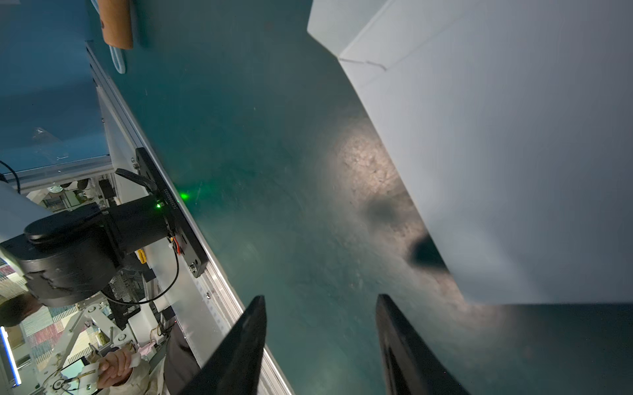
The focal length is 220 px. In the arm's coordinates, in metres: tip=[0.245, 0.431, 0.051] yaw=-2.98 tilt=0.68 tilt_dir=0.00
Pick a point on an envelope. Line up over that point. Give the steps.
Envelope: pixel (514, 137)
Spot straight below the gripper: (362, 261)
Error right in the image ≈ 0.049 m
Error up in the image ≈ 0.069 m
Image right, in the arm's axes = (cos(yaw), sin(yaw)) = (cos(-2.98), sin(-2.98)) = (-0.987, -0.161)
Image up, in the arm's axes = (-sin(yaw), cos(yaw)) = (0.161, -0.987)
Move = error right · image right + error up · image up = 0.049 · (-0.987, -0.161) + 0.069 · (0.161, -0.987) = (-0.037, -0.076) m
Goal = tip + move = (0.245, 0.431) + (-0.037, -0.076) = (0.208, 0.355) m
Distance to move = √((-0.037)² + (-0.076)²) = 0.085 m
Lined up already (within 0.02 m)? 0.085 ≥ 0.02, so no
